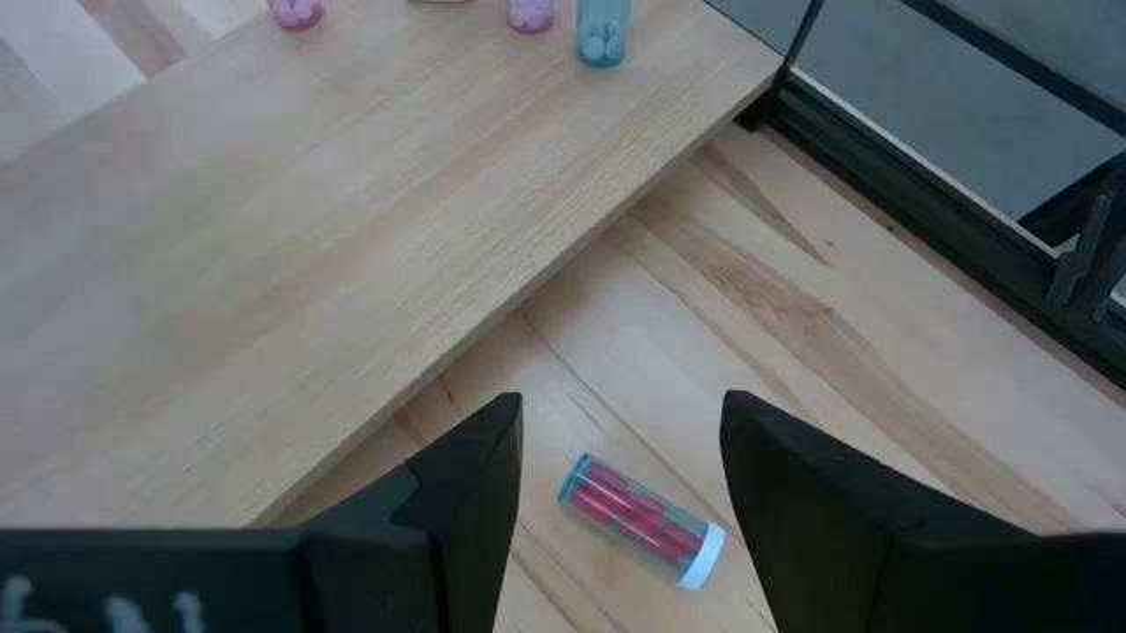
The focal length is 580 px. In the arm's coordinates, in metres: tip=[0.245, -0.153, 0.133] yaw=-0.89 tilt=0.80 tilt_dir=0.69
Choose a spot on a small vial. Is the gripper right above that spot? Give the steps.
Small vial: pixel (678, 542)
Spot straight below the gripper: (603, 505)
Error right in the picture ≈ 0.027 m
Error up in the picture ≈ -0.014 m
Picture right, in the arm's axes = (cos(yaw), sin(yaw)) = (cos(-0.89), sin(-0.89)) = (0.629, -0.777)
Picture up, in the arm's axes = (-sin(yaw), cos(yaw)) = (0.777, 0.629)
Move = error right × picture right + error up × picture up = 0.027 × (0.629, -0.777) + (-0.014) × (0.777, 0.629) = (0.006, -0.030) m
Goal = tip + move = (0.245, -0.153) + (0.006, -0.030) = (0.251, -0.183) m
Distance to move = √(0.006² + (-0.030)²) = 0.031 m
Lined up (within 0.02 m)? 0.031 ≥ 0.02, so no
